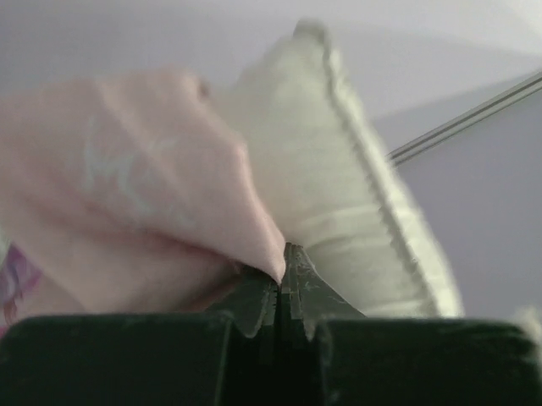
Which lies at the greater depth: point (x=498, y=51) or point (x=537, y=86)? Answer in a sentence.
Point (x=537, y=86) is more distant.

Tell me the distance from the camera to point (x=63, y=229). Tell me briefly.
Roughly 133 mm from the viewpoint.

Can you tell me whether point (x=419, y=166) or point (x=94, y=39) is closer to the camera? Answer in a sentence.
Point (x=94, y=39) is closer.

Work out how far point (x=216, y=57) is from the camera's viewpoint. Tell me briefly.
501 mm from the camera.

Are the camera and point (x=450, y=211) more than 500 mm apart?
Yes

